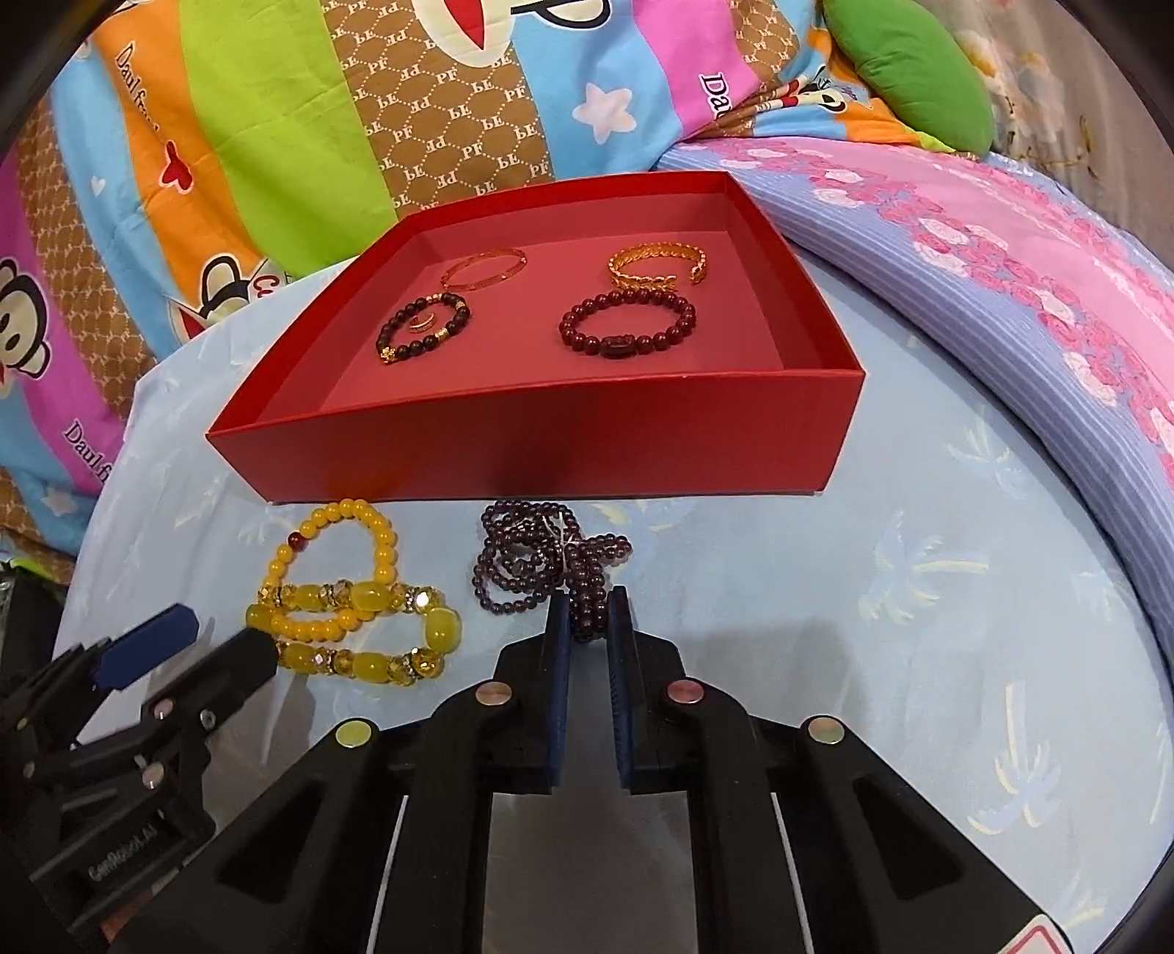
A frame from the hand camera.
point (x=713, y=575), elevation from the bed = 0 cm
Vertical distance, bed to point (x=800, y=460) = 2 cm
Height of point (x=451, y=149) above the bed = 9 cm
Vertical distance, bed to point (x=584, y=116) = 9 cm
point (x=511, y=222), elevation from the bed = 2 cm
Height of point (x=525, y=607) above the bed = 0 cm
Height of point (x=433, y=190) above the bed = 5 cm
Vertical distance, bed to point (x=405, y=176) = 8 cm
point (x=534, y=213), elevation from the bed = 3 cm
